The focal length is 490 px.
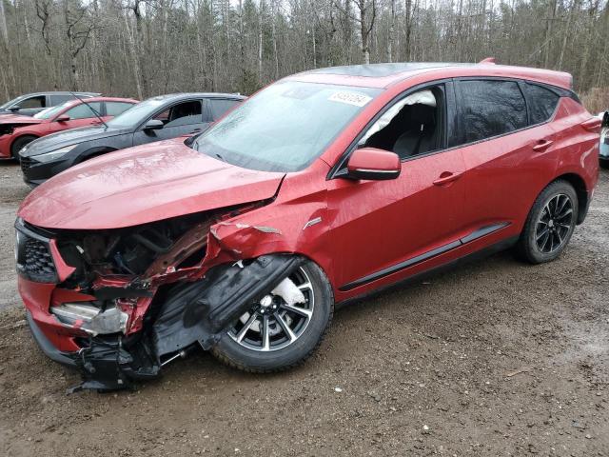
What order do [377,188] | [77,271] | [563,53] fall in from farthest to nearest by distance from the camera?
[563,53] → [377,188] → [77,271]

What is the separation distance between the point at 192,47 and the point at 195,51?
0.88 m

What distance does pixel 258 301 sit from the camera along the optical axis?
2.79m

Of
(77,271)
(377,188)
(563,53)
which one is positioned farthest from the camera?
(563,53)

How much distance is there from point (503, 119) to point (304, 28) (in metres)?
38.5

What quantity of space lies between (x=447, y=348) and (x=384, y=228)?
897 millimetres

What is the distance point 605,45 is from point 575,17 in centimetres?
445

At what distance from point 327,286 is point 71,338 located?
4.81 ft

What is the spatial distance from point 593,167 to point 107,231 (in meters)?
4.24

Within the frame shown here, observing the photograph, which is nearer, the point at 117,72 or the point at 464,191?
the point at 464,191

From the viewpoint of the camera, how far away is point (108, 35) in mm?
39812

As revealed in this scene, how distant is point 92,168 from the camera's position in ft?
10.9

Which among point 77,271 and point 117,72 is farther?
point 117,72

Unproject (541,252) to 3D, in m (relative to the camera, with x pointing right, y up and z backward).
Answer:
(2.16, -0.22, -4.48)

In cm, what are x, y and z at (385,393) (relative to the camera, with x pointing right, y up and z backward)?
(47, -94, -282)

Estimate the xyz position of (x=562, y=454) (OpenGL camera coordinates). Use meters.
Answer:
(1.25, -1.10, -2.39)

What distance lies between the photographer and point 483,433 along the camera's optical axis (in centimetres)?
251

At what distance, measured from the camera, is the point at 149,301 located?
2709 mm

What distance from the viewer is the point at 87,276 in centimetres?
270

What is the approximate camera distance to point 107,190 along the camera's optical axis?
281cm

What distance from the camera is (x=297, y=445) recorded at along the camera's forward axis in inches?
95.6

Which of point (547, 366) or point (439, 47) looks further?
point (439, 47)

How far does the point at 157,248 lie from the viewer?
285 centimetres
